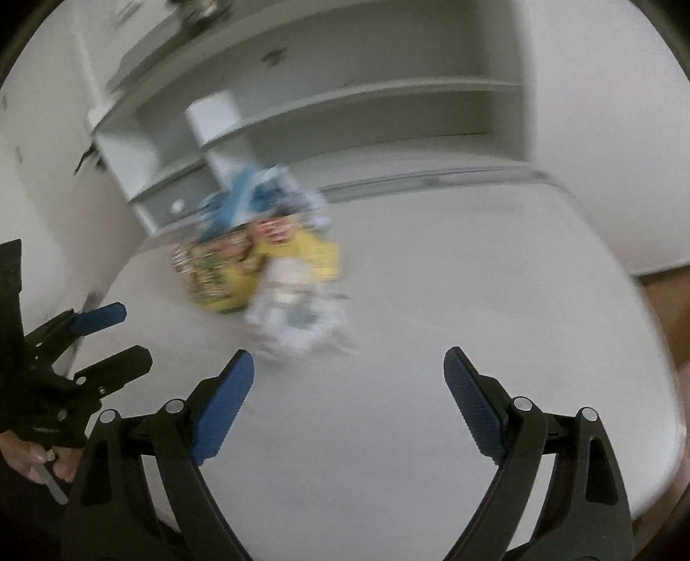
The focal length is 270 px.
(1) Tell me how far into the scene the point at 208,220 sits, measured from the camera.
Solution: ~0.206 m
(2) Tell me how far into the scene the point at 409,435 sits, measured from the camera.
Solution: ~0.137 m
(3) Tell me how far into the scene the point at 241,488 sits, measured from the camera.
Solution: ~0.129 m
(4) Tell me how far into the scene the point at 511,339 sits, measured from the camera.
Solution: ~0.157 m
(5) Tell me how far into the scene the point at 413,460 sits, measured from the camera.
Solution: ~0.125 m
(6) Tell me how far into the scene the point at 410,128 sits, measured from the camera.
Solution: ~0.429 m
